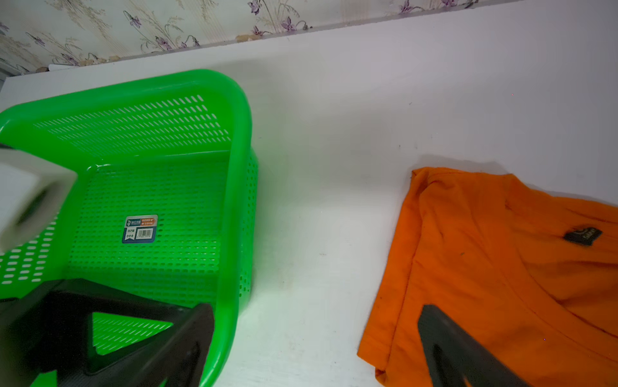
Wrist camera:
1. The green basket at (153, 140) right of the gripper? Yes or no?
no
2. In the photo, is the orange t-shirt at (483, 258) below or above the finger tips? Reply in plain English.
In the photo, the orange t-shirt at (483, 258) is above the finger tips.
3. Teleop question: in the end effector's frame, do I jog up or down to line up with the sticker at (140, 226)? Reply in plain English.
In the end effector's frame, the vertical direction toward the sticker at (140, 226) is down.
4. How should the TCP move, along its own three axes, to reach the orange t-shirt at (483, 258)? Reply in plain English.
Move the gripper 0.156 metres right, 0.051 metres down and 0.090 metres forward.
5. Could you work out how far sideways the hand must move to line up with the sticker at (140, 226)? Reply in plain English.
That's 0.228 metres left.
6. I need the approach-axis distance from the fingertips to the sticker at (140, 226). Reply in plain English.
I'd say 0.172 metres.
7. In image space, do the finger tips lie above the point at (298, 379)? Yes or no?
Yes.
